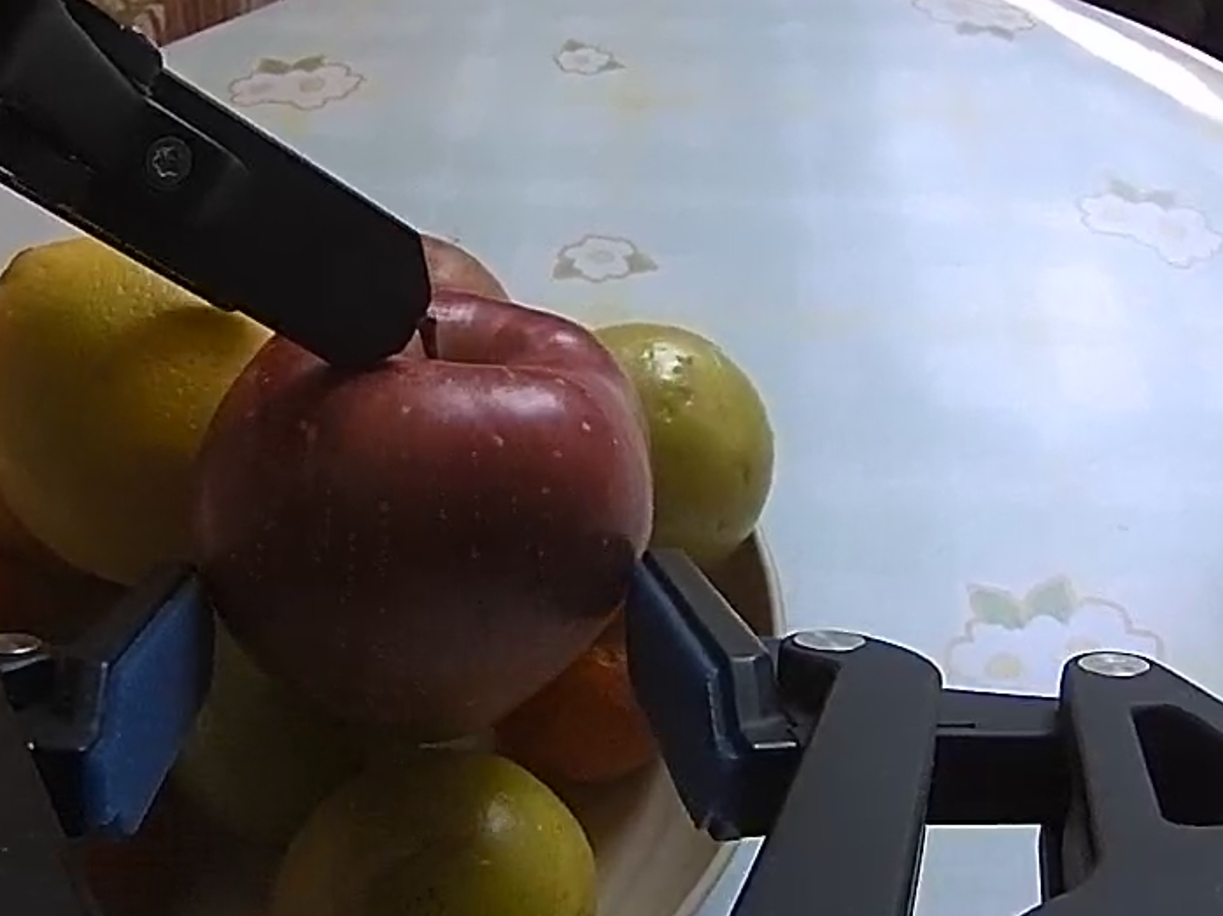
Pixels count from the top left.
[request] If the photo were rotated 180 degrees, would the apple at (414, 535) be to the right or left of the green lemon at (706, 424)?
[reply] right
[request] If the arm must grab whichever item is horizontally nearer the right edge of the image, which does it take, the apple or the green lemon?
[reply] the green lemon
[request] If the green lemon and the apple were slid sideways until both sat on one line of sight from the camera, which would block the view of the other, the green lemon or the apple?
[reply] the apple
